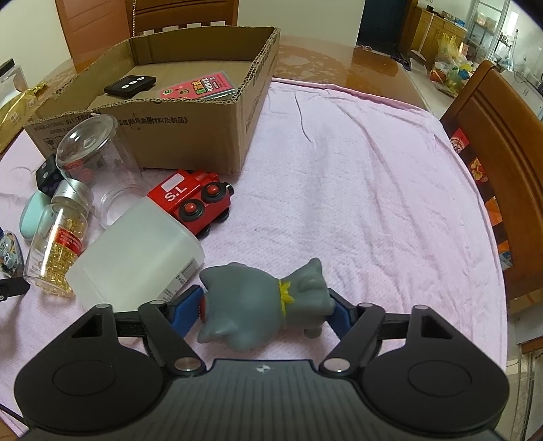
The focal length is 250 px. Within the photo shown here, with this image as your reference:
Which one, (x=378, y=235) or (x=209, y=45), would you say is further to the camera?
(x=209, y=45)

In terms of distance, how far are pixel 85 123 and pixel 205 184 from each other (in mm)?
102

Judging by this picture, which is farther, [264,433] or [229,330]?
[229,330]

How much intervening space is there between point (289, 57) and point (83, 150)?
39.0 cm

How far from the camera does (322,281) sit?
4.72 inches

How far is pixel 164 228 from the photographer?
147mm

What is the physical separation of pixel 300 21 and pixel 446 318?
205.4 centimetres

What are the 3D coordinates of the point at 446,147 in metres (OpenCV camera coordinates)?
(0.238, -0.112, 0.249)

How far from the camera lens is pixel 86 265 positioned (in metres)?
0.13

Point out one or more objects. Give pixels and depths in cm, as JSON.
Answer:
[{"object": "black remote", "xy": [130, 84], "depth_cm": 26.2}, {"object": "red toy train", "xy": [193, 198], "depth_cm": 17.1}, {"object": "white container", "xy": [136, 251], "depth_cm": 13.9}, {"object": "pink card pack", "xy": [197, 89], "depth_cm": 24.0}]

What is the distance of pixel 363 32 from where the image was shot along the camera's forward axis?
2407 mm

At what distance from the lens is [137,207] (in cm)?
15.5

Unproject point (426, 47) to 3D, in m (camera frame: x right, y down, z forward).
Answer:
(2.145, -2.428, 2.085)

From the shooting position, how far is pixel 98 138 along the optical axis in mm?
121

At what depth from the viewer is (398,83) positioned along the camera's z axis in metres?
0.35

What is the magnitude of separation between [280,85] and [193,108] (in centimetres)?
20.3

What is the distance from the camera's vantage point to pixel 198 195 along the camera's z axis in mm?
178

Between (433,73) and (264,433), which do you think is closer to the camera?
(264,433)
